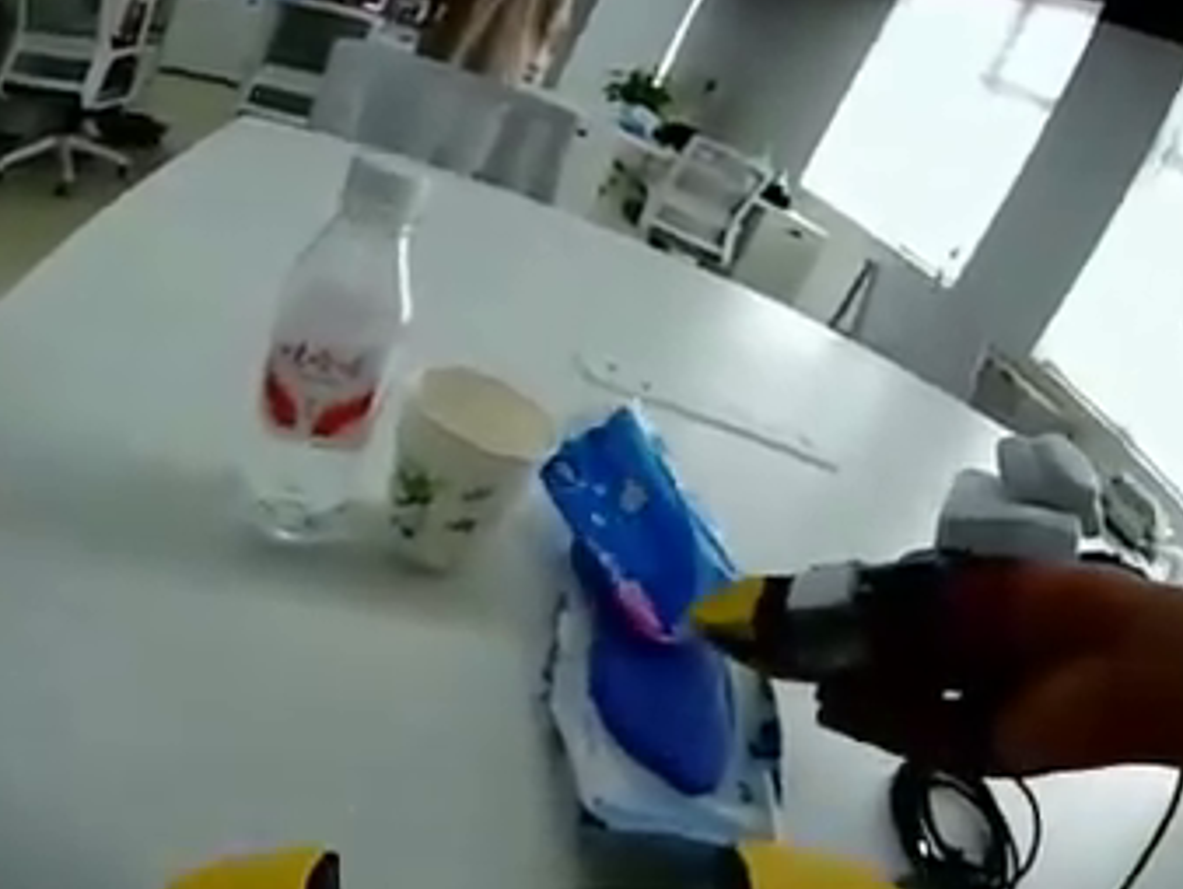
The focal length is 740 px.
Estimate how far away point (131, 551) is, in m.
0.286
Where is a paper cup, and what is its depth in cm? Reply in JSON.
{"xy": [449, 470], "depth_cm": 31.5}
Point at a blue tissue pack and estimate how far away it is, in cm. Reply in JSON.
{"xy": [642, 547], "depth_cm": 38.2}
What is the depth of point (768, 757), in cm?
33.7
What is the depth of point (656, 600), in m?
0.369
